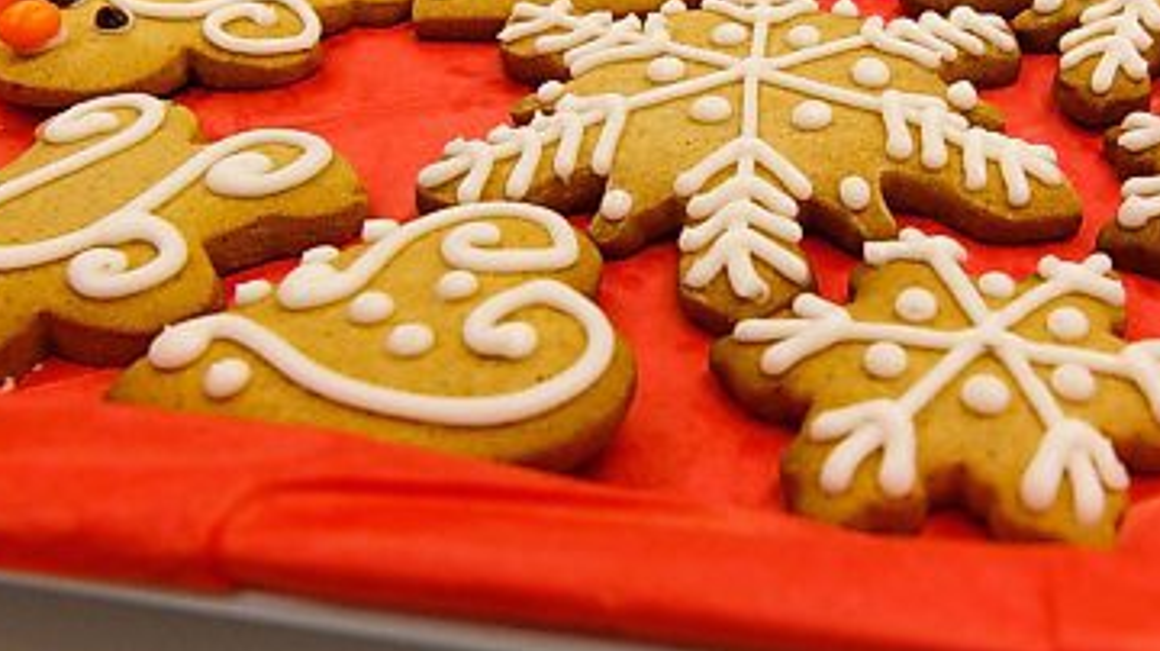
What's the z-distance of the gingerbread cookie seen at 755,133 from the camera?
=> 35.7 centimetres.
